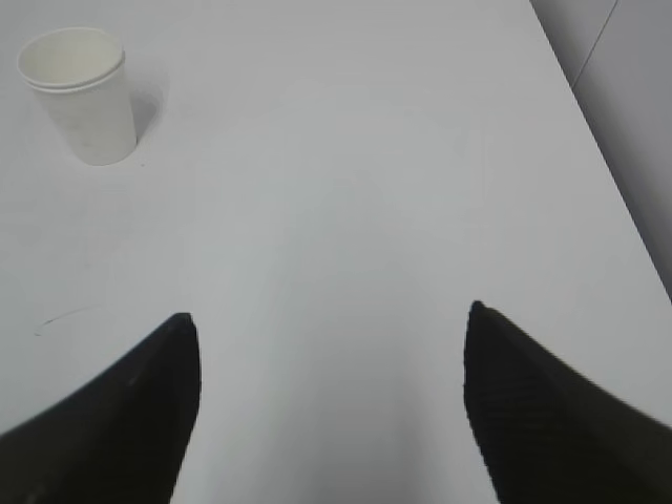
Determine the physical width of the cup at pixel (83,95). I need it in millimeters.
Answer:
66 millimeters wide.
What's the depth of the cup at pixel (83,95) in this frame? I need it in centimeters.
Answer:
36.9 centimeters from the camera.
